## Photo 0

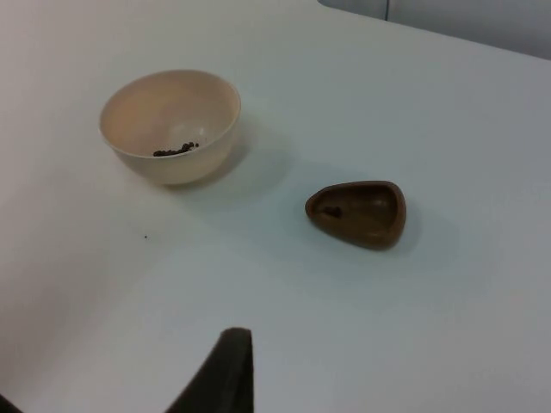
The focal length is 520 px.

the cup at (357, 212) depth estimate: 51 centimeters
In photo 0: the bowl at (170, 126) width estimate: 14 centimeters
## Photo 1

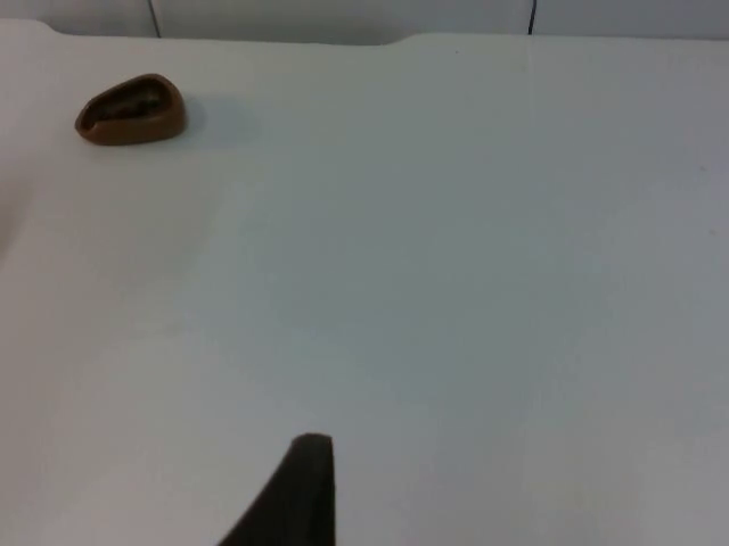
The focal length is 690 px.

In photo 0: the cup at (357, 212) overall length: 9 centimeters
